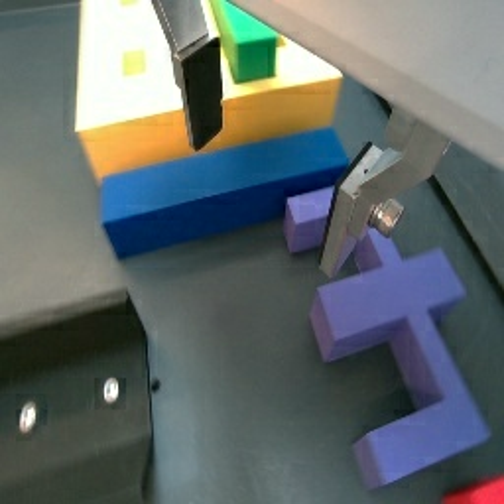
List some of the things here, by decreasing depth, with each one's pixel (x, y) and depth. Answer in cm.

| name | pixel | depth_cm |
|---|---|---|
| green block | [251, 48] | 25.6 |
| yellow block | [130, 115] | 25.1 |
| purple block | [306, 215] | 23.8 |
| blue rectangular block | [186, 199] | 23.4 |
| purple block | [396, 302] | 20.7 |

